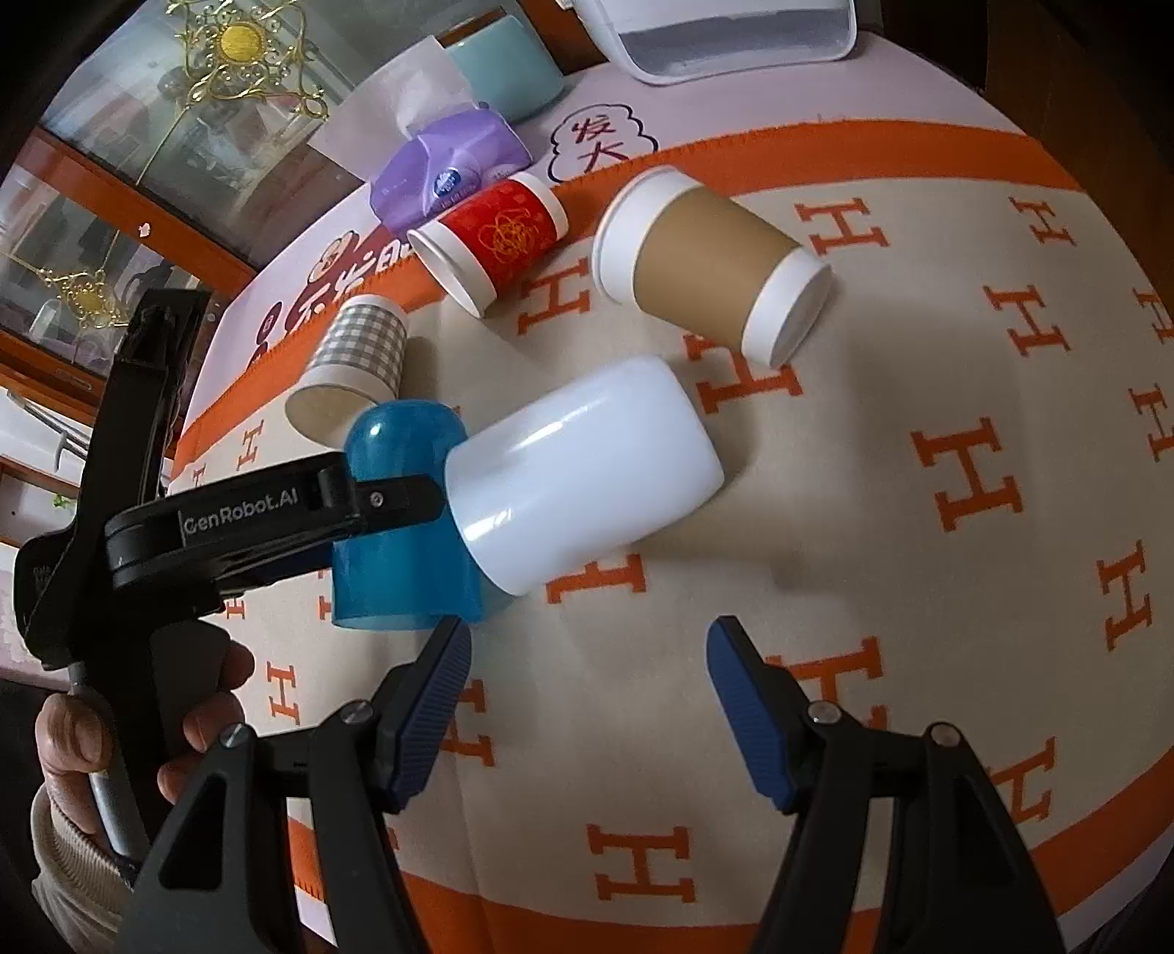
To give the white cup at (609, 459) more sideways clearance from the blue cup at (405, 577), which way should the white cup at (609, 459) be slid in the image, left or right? Right.
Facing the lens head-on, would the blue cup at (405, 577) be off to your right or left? Right.
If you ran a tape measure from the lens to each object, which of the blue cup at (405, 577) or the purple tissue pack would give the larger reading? The purple tissue pack.
